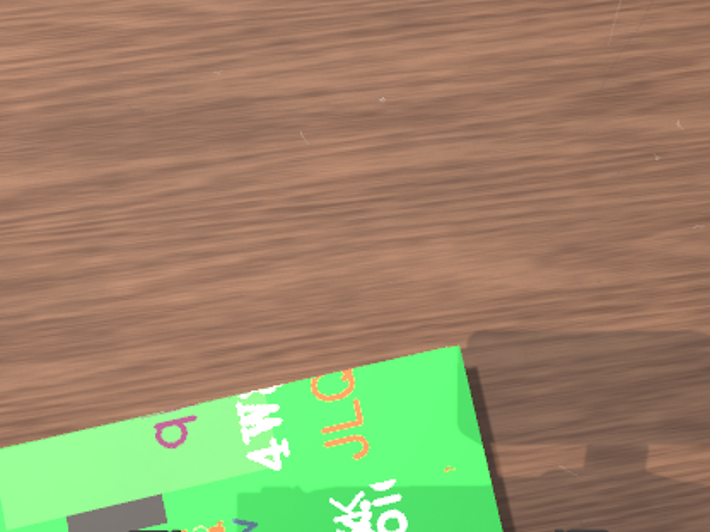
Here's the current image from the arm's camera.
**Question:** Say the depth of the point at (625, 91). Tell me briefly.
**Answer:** Approximately 27.6 cm.

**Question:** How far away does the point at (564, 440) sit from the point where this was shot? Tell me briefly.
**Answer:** Roughly 25.6 cm.

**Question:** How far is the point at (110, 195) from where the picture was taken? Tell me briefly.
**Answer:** 26.8 cm from the camera.

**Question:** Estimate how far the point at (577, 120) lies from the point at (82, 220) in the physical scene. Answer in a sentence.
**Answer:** My estimate is 19.7 cm.

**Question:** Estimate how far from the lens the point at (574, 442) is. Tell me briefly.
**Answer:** Maybe 25.6 cm.

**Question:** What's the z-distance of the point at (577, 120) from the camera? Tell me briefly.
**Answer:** 27.4 cm or so.

